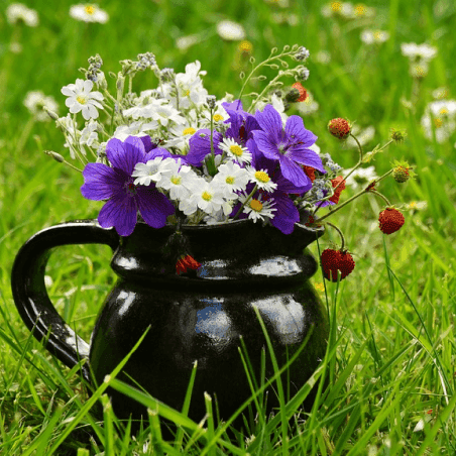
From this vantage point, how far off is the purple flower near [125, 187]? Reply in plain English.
About 54.1 centimeters from the camera.
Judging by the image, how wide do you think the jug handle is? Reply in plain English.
About 5.4 centimeters across.
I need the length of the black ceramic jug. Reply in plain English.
I'd say 14.2 centimeters.
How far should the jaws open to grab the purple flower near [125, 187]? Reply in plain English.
I'd put it at 4.2 centimeters.
